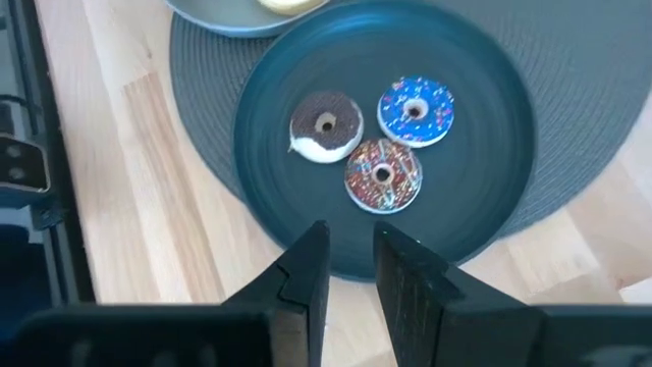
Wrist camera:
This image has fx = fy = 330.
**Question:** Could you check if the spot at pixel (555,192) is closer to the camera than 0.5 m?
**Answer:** Yes

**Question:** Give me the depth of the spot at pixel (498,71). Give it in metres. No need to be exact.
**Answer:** 0.22 m

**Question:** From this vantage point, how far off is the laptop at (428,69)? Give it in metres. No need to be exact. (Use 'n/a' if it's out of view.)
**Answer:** n/a

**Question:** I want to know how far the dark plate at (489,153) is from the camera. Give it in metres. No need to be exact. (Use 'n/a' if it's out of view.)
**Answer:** 0.22 m

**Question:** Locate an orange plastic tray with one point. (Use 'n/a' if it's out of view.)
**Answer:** n/a

